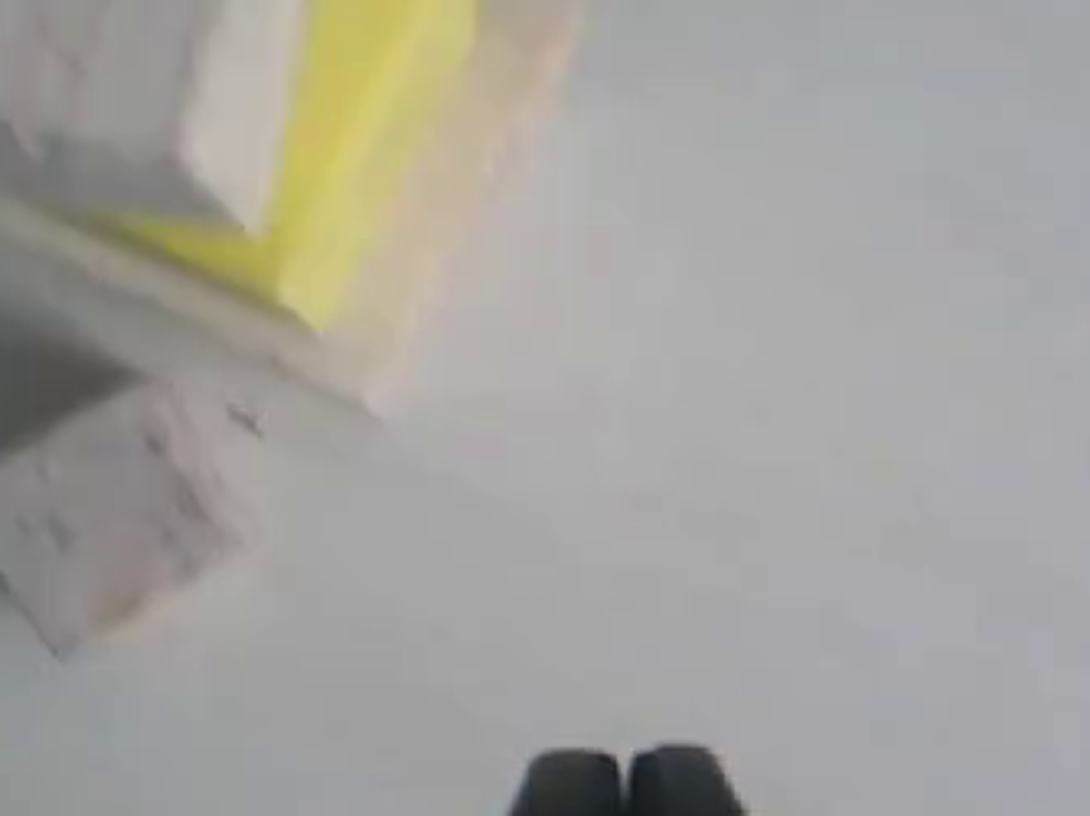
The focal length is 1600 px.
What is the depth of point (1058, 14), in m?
0.358
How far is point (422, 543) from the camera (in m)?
0.341
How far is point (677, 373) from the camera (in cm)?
34.7
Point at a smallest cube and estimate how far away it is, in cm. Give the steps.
Pixel: (106, 517)
Edge pixels: (2, 574), (211, 454)
Size in pixels = √((211 - 2)² + (574 - 454)²) = 241 px
Actual size ≈ 4.3 cm
Distance from the camera = focal length · actual size / size in pixels = 1600 · 4.3 / 241 = 28.5 cm
